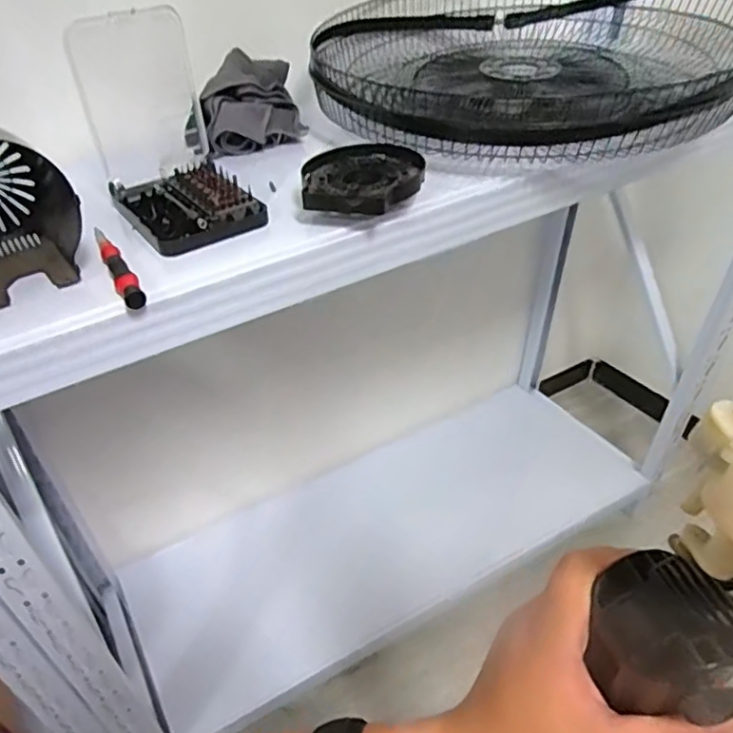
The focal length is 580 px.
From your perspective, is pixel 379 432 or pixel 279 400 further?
pixel 379 432

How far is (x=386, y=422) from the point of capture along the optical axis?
1.49 meters

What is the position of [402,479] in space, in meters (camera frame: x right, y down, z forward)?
(0.078, 0.263, 1.340)

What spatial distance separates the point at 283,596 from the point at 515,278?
2.833 ft

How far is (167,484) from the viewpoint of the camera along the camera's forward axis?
117.4 centimetres

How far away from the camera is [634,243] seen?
4.002 ft

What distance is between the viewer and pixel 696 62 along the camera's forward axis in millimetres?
738

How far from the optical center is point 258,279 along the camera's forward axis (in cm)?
51.7

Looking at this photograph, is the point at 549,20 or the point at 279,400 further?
the point at 279,400

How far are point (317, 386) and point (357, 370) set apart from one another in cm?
10.8

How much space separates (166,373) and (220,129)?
527mm

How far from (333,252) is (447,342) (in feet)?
3.05

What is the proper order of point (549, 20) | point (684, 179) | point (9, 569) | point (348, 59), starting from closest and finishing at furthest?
point (9, 569) → point (348, 59) → point (549, 20) → point (684, 179)

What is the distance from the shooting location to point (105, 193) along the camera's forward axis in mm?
607

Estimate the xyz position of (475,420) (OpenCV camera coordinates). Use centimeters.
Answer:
(25.8, 13.7, 144.8)

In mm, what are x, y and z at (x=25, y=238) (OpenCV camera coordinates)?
(-336, -125, 554)

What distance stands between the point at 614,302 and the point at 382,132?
3.058 ft

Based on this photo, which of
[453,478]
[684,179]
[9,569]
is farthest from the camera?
[453,478]

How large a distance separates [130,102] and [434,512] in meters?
1.02

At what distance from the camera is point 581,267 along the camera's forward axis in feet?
4.94

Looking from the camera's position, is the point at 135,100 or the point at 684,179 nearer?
the point at 135,100

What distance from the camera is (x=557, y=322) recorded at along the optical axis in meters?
1.58

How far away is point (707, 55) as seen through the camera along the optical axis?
73.7cm
